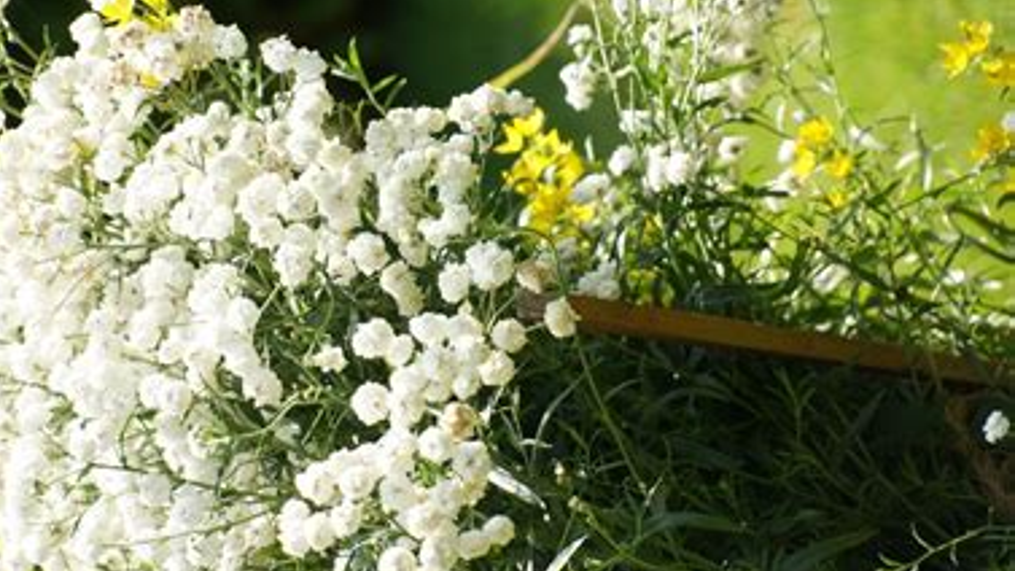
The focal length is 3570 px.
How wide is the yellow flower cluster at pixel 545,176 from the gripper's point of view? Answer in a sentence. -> Measured across, the yellow flower cluster at pixel 545,176 comes to 0.06 m.
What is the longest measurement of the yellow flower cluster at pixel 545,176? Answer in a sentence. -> Measured along its longest side, the yellow flower cluster at pixel 545,176 is about 0.08 m.
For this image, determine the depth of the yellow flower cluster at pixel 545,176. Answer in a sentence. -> The distance between the camera and the yellow flower cluster at pixel 545,176 comes out to 2.53 m.
